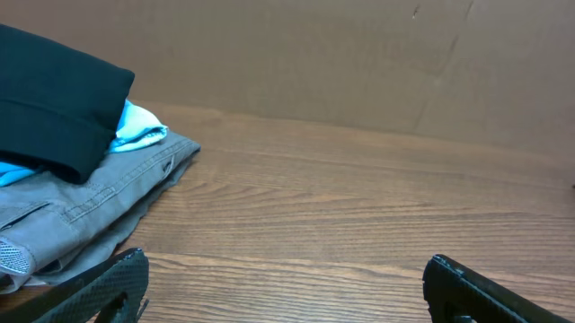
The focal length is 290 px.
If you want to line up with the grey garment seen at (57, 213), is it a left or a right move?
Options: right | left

left

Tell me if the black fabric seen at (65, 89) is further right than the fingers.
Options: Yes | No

No

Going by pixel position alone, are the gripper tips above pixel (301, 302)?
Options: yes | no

yes

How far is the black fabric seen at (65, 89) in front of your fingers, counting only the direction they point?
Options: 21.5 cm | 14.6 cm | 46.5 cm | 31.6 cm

21.5 cm

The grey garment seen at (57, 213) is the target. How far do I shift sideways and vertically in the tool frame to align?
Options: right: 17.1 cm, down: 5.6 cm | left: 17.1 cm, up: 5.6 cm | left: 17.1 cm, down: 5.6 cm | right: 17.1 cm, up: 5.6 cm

left: 17.1 cm, down: 5.6 cm

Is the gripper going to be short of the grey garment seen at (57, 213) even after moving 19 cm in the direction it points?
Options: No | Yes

No

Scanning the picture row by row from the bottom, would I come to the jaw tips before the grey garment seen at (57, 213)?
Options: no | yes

yes

